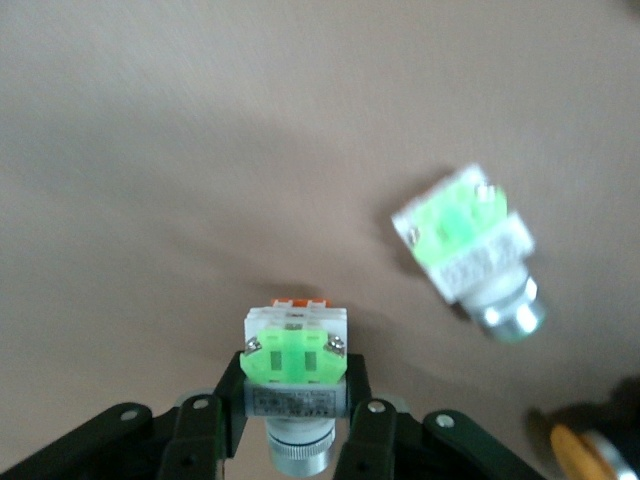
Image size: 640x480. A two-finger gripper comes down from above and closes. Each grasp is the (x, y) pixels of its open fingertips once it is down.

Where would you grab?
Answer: [[408, 294], [533, 215]]

